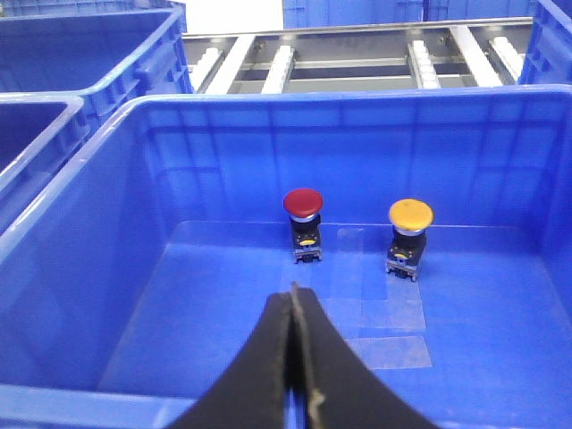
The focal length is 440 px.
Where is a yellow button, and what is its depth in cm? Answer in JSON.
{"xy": [409, 214], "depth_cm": 40.0}
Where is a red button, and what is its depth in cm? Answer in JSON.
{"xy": [302, 203], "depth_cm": 42.9}
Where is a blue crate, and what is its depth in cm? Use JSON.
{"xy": [86, 58], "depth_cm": 76.5}
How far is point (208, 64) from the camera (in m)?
0.966
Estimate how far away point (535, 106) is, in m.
0.396
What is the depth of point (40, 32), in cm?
74.8
